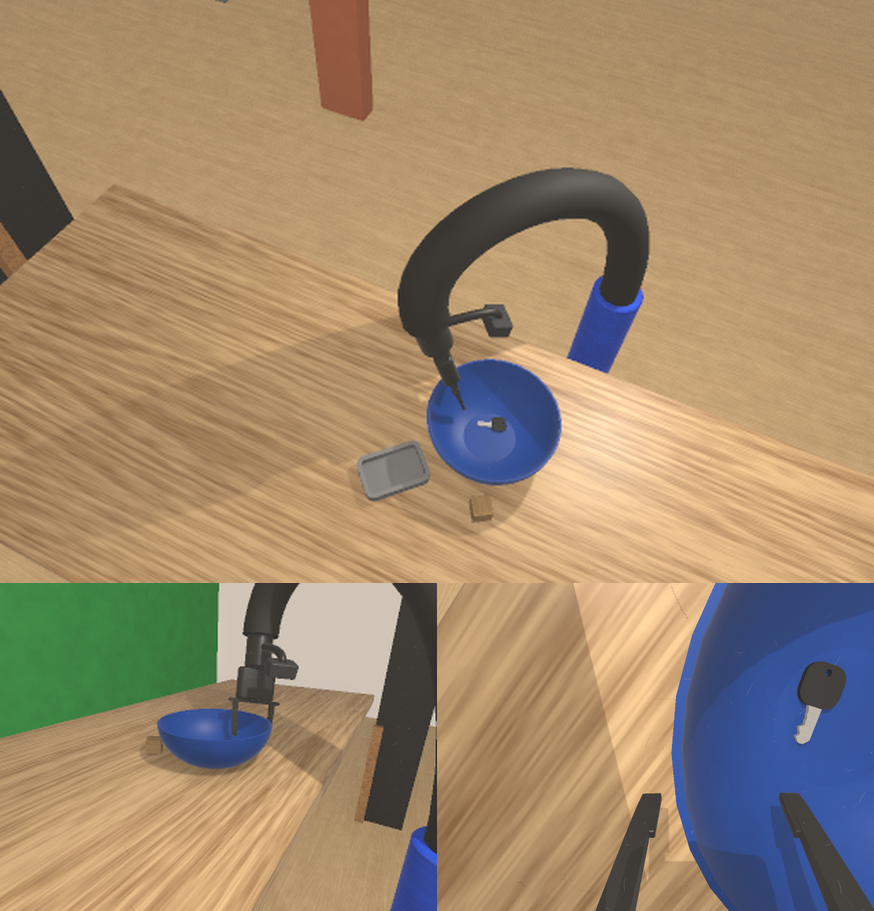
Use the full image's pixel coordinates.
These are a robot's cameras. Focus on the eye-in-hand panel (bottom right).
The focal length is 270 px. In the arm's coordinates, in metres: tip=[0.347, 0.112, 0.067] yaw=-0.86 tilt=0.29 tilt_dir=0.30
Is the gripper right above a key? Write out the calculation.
Key: pixel (818, 694)
Spot straight below the gripper: (718, 793)
Offset right in the picture ≈ 0.058 m
Offset up in the picture ≈ 0.045 m
Picture right, in the arm's axes = (cos(yaw), sin(yaw)) = (cos(-0.86), sin(-0.86)) = (0.652, -0.758)
Picture up, in the arm's axes = (-sin(yaw), cos(yaw)) = (0.758, 0.652)
Move = offset right × picture right + offset up × picture up = 0.058 × (0.652, -0.758) + 0.045 × (0.758, 0.652) = (0.072, -0.015) m
Target = tip + move = (0.347, 0.112) + (0.072, -0.015) = (0.419, 0.097) m
Distance to move = √(0.072² + (-0.015)²) = 0.074 m
Lined up (within 0.02 m)? 0.074 ≥ 0.02, so no
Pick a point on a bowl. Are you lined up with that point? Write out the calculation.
Bowl: pixel (859, 750)
Spot straight below the gripper: (718, 793)
Offset right in the picture ≈ 0.088 m
Offset up in the picture ≈ 0.012 m
Picture right, in the arm's axes = (cos(yaw), sin(yaw)) = (cos(-0.86), sin(-0.86)) = (0.652, -0.758)
Picture up, in the arm's axes = (-sin(yaw), cos(yaw)) = (0.758, 0.652)
Move = offset right × picture right + offset up × picture up = 0.088 × (0.652, -0.758) + 0.012 × (0.758, 0.652) = (0.066, -0.059) m
Target = tip + move = (0.347, 0.112) + (0.066, -0.059) = (0.413, 0.053) m
Distance to move = √(0.066² + (-0.059)²) = 0.089 m
Lined up (within 0.02 m)? 0.089 ≥ 0.02, so no
